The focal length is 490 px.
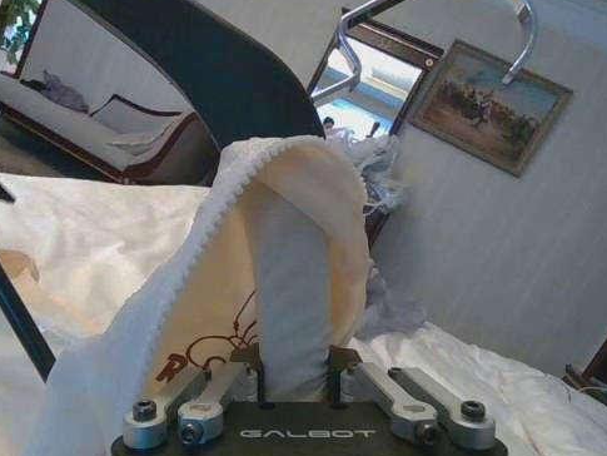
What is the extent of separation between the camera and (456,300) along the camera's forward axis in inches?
135.39

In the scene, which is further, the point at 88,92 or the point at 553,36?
the point at 88,92

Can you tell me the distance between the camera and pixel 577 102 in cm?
325.4

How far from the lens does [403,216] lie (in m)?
3.487

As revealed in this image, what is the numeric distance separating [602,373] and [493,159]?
1.499 meters

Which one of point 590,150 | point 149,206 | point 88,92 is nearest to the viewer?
point 149,206

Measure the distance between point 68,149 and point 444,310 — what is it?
9.089 feet

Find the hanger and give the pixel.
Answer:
(184,50)

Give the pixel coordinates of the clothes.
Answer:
(287, 242)

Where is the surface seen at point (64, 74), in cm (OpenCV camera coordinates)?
(-199.3, -128.2, 398.1)

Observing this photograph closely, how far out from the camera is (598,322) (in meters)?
3.266

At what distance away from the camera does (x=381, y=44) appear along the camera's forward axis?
341.3 centimetres

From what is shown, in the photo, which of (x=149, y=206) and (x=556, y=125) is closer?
(x=149, y=206)

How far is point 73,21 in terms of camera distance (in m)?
3.953

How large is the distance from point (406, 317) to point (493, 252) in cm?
225.8

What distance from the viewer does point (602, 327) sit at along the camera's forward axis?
326.1 cm

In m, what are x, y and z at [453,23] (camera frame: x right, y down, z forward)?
(0.994, -1.362, 3.382)

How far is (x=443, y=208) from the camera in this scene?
3435 millimetres

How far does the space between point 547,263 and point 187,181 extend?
8.276ft
